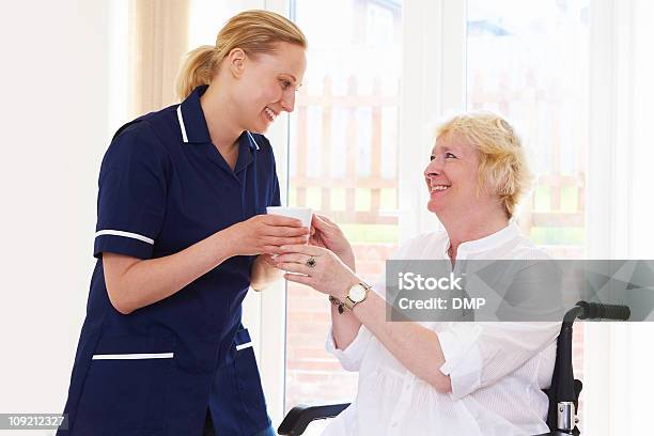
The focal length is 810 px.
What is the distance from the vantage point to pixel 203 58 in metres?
1.77

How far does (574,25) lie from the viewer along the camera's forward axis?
2.73 m

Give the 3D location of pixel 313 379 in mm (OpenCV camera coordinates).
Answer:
(-50, 600, 3002)

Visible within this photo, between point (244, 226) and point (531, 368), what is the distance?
655 mm

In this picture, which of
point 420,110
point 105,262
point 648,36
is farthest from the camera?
point 420,110

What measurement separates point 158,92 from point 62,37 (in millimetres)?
406

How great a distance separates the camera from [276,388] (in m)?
3.00

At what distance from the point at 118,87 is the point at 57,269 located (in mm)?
694

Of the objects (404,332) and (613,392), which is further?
(613,392)

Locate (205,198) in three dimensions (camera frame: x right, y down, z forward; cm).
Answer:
(-25, -4, 165)

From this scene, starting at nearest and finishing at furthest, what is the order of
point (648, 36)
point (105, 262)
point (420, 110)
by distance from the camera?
point (105, 262)
point (648, 36)
point (420, 110)

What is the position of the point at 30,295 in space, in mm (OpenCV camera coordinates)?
(-1071, 280, 2924)

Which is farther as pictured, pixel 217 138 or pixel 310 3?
pixel 310 3

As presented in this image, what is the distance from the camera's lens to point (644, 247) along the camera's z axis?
2.44m

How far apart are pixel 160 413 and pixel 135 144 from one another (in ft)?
1.73

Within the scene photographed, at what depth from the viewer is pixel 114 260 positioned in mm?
1545

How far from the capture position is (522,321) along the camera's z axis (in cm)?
159

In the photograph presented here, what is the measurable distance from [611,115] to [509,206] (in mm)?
1081

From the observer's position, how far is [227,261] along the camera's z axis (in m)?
1.67

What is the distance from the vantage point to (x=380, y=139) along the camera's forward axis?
2.92 metres

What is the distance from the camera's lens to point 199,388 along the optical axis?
1.63 m

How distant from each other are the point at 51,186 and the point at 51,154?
0.12m

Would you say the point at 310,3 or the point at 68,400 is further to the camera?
the point at 310,3
